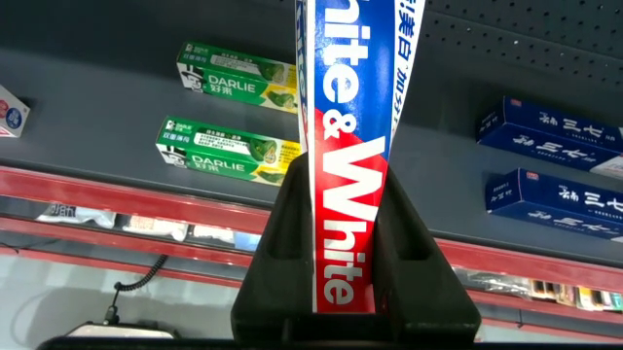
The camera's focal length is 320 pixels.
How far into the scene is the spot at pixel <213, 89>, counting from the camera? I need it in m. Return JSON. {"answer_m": 0.371}
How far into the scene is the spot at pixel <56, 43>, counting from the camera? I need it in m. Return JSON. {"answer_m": 0.377}
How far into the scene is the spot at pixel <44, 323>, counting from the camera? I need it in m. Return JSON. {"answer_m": 1.043}
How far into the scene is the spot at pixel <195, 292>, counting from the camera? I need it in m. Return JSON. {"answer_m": 1.134}
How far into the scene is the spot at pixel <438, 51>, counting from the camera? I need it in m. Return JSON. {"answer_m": 0.463}
